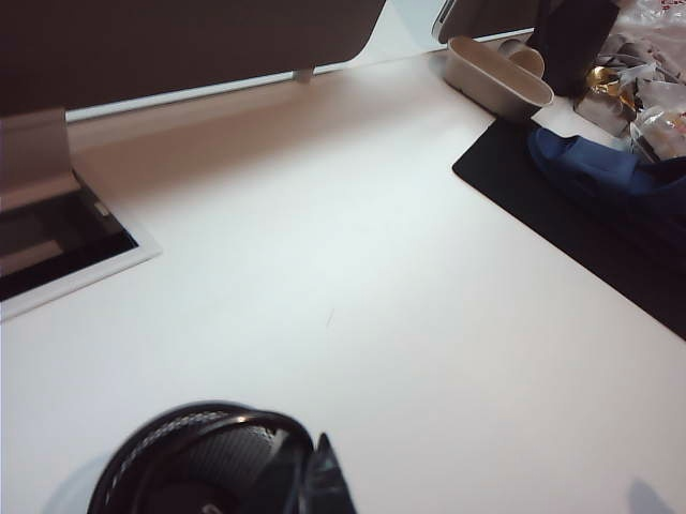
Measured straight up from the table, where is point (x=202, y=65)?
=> Its height is 5.2 centimeters.
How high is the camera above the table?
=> The camera is at 31.7 centimeters.
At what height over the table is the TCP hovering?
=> The drop is 22.4 centimeters.
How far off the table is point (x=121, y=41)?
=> It's 8.7 centimeters up.
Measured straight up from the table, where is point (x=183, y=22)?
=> It's 9.9 centimeters up.
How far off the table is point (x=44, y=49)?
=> Its height is 8.7 centimeters.
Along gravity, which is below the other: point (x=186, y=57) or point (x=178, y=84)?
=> Point (x=178, y=84) is lower.
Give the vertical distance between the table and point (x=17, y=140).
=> It's 3.9 centimeters up.
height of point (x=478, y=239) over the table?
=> It's 0.0 centimeters up.
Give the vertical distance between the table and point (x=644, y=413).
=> Its height is 0.0 centimeters.
